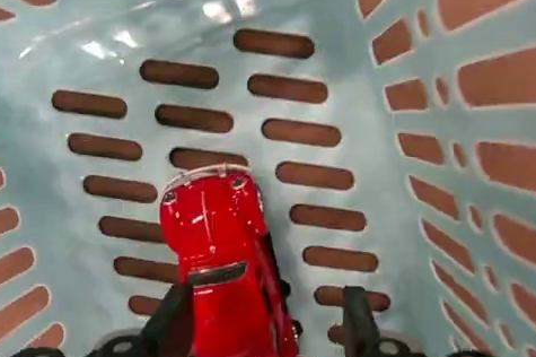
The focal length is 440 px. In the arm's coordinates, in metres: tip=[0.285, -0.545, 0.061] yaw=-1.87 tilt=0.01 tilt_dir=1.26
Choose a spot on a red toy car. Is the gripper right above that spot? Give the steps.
Red toy car: at (226, 283)
Spot straight below the gripper: (276, 267)
Offset right in the picture: about -0.020 m
Offset up in the picture: about -0.002 m
Picture right, in the arm's axes = (cos(yaw), sin(yaw)) = (cos(-1.87), sin(-1.87)) = (-0.295, -0.956)
Picture up, in the arm's axes = (-sin(yaw), cos(yaw)) = (0.956, -0.295)
Move = offset right * picture right + offset up * picture up = -0.020 * (-0.295, -0.956) + (-0.002) * (0.956, -0.295) = (0.004, 0.020) m
Target = tip + move = (0.285, -0.545) + (0.004, 0.020) = (0.289, -0.525) m
Distance to move = sqrt(0.004^2 + 0.020^2) = 0.02040 m
Lined up (within 0.02 m)? 0.02040 >= 0.02, so no
